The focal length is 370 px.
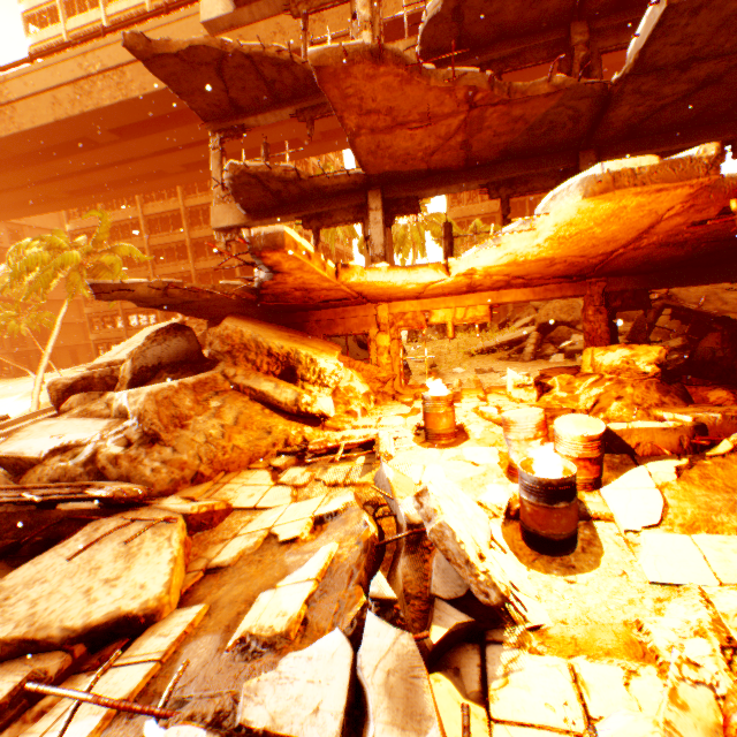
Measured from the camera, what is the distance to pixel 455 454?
5.79 meters

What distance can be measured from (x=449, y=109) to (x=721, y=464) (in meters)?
7.03

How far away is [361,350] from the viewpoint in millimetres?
12391

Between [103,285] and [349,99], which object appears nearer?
[349,99]

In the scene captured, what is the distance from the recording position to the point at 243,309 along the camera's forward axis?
31.5 ft

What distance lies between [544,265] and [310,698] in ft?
23.8

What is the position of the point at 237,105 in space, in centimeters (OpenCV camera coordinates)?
(-365, -736, 1030)

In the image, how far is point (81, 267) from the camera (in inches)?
947

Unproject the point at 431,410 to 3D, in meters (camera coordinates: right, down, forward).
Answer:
(1.06, 0.71, 6.24)

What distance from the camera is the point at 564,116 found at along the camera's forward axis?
7.39 meters

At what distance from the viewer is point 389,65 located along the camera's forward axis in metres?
5.87

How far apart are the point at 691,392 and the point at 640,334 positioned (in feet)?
16.5

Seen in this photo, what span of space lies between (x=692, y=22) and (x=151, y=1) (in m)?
47.3

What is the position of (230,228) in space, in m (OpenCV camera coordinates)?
(-4.10, -4.16, 10.97)

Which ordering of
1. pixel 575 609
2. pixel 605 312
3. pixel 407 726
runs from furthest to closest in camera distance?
pixel 605 312, pixel 575 609, pixel 407 726

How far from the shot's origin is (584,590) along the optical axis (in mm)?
3264

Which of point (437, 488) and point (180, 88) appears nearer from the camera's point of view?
point (437, 488)

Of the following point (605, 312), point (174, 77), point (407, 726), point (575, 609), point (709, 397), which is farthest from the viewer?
point (174, 77)

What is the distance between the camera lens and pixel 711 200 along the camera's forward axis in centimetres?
455

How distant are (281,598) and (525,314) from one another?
19.8 meters

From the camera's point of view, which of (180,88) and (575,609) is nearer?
(575,609)

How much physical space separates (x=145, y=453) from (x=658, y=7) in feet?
32.9

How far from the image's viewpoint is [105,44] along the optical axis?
19.5 metres
